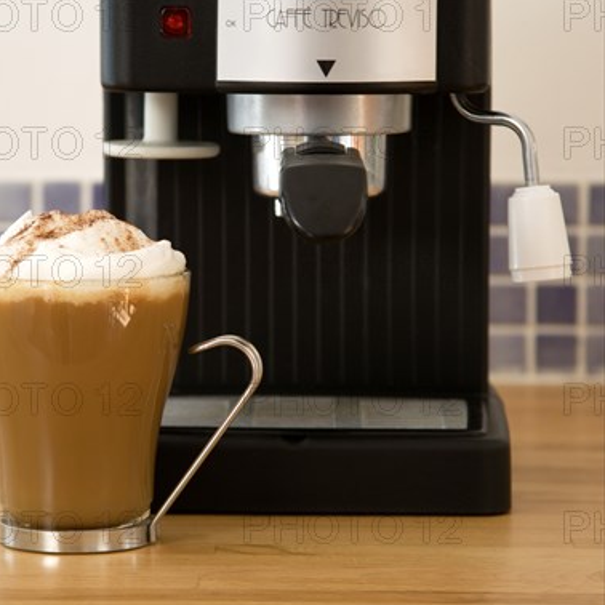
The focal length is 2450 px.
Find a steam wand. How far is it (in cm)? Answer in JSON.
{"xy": [528, 208], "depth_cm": 100.0}
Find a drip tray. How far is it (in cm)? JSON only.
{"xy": [322, 412], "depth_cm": 104.4}
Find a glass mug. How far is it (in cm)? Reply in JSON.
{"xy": [84, 404], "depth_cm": 95.6}
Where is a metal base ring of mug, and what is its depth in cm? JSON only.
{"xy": [77, 538], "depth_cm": 96.1}
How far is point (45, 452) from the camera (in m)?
0.965
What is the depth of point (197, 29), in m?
0.983
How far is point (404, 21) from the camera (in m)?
0.972
